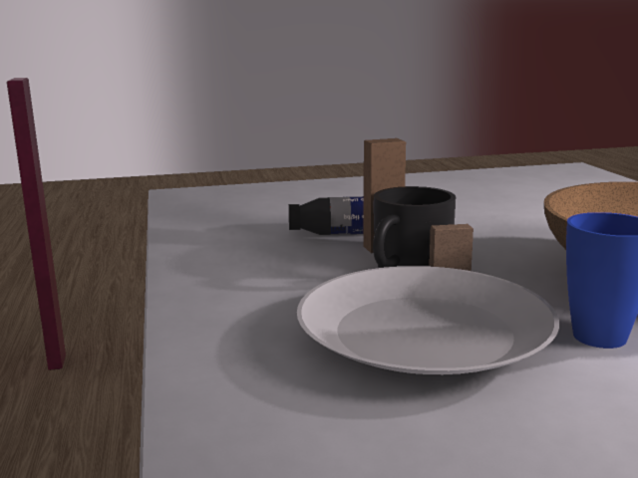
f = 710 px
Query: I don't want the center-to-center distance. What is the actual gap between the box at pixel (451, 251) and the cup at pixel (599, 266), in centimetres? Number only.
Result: 11
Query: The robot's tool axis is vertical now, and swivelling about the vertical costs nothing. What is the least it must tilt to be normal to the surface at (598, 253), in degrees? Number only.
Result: 86
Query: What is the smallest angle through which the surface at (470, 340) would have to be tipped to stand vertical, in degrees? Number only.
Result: 90
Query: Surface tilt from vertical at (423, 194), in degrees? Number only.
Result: 0
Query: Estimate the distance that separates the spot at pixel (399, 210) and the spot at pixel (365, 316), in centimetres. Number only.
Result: 13
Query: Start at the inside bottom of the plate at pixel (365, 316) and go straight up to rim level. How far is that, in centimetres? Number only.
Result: 2
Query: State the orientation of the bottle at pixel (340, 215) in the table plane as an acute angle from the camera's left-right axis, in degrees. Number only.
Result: 3
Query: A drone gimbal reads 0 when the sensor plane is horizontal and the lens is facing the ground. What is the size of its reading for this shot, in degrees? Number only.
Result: 72
